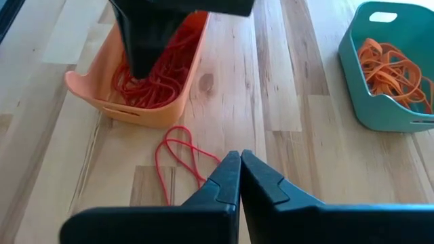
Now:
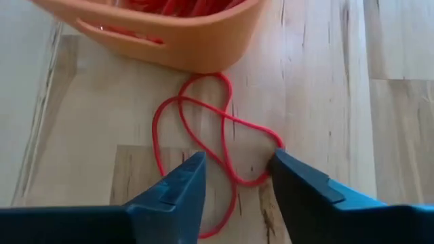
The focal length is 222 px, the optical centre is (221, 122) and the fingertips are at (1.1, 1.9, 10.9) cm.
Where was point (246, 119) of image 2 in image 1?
[204, 150]
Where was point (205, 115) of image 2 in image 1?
[183, 149]
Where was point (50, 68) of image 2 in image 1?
[97, 125]
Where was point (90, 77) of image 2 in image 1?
[119, 130]
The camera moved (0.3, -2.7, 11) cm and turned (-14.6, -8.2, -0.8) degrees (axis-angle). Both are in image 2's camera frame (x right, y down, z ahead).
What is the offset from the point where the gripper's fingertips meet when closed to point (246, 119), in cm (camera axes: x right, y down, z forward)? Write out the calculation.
In image 1: (204, 150)
Lens distortion: small
Without the rotation = (204, 150) rotated by (14.6, 8.2, 0.8) degrees = (236, 93)
Shift in y = 93 - 119 = -26 px
Pixels from centre = 93 - 122 = -29 px
Depth = (focal length * move down - pixels from centre * move ahead) / shift = (222 * (-2.7) - (-29) * 11) / (-26) = (-599.4 - (-319)) / (-26) = -280.4 / (-26) = 10.8 cm
Right of the camera = (x - centre x) * depth / focal length = (246 - 221) * 10.8 / 222 = 1.2 cm
Down from the camera = (y - centre y) * depth / focal length = (119 - 122) * 10.8 / 222 = -0.1 cm
From the fingertips = (right, down, depth) - fingertips = (1.2, -0.1, 10.8) - (1.1, 1.9, 10.9) = (0.1, -2.0, -0.1) cm
Between the fingers? no
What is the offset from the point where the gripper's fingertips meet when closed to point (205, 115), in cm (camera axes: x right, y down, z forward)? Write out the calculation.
In image 1: (183, 149)
Lens distortion: small
Without the rotation = (183, 149) rotated by (14.6, 8.2, 0.8) degrees = (215, 92)
Shift in y = 92 - 115 = -23 px
Pixels from centre = 92 - 122 = -30 px
Depth = (focal length * move down - pixels from centre * move ahead) / shift = (222 * (-2.7) - (-30) * 11) / (-23) = (-599.4 - (-330)) / (-23) = -269.4 / (-23) = 11.7 cm
Right of the camera = (x - centre x) * depth / focal length = (205 - 221) * 11.7 / 222 = -0.8 cm
Down from the camera = (y - centre y) * depth / focal length = (115 - 122) * 11.7 / 222 = -0.4 cm
From the fingertips = (right, down, depth) - fingertips = (-0.8, -0.4, 11.7) - (1.1, 1.9, 10.9) = (-1.9, -2.3, 0.8) cm
Between the fingers? no
